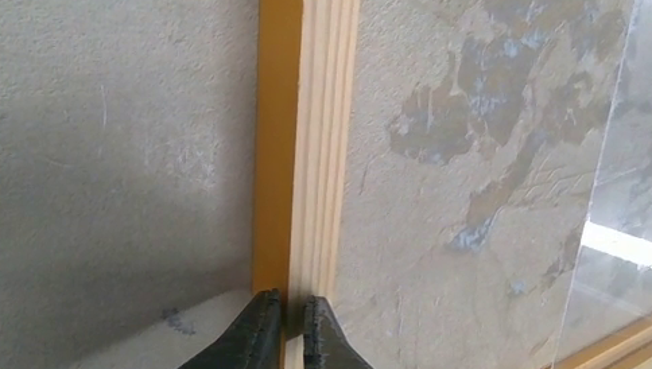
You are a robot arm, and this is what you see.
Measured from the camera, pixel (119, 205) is 13.0 cm away.
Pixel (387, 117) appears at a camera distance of 16.7 cm.
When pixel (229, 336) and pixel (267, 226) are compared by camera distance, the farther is pixel (267, 226).
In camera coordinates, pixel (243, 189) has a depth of 14.7 cm.
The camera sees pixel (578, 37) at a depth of 20.6 cm.
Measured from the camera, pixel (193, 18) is 12.6 cm away.
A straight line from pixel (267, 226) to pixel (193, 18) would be 5.3 cm long.
